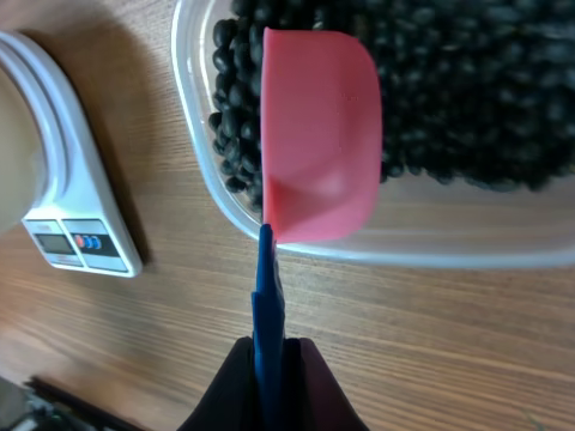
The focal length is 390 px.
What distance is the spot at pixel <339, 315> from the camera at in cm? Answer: 26.1
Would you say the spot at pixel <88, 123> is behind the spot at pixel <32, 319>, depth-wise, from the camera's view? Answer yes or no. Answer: no
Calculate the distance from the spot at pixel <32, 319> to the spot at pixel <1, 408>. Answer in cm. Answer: 203.1
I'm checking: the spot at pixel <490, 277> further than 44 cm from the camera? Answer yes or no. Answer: no
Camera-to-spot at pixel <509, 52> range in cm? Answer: 12.9
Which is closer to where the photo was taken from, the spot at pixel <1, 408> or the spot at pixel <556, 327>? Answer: spot at pixel <556, 327>
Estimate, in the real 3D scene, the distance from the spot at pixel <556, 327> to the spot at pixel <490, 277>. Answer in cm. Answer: 3.8
